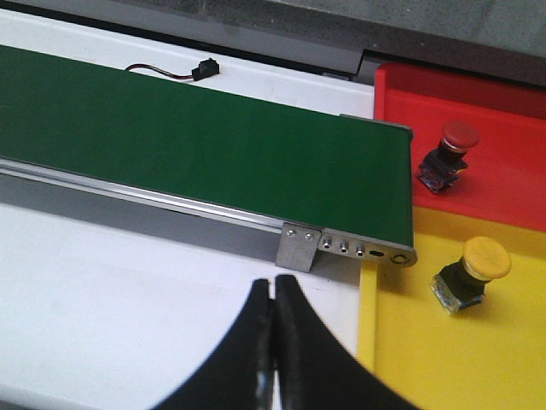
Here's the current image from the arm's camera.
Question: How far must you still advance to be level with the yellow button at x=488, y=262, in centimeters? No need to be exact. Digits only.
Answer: 20

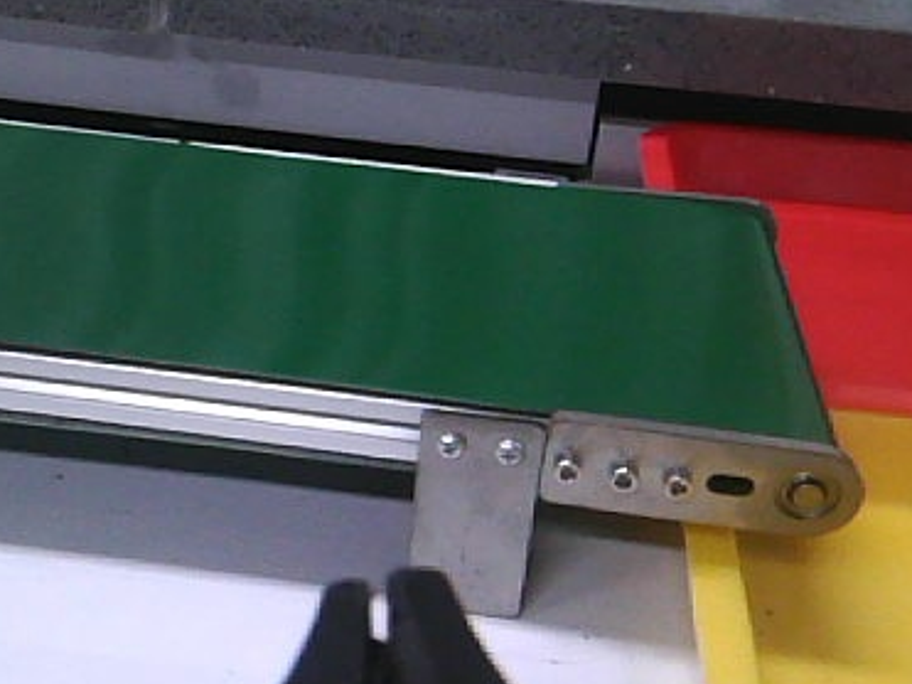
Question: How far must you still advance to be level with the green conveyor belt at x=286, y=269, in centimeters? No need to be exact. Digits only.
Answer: 26

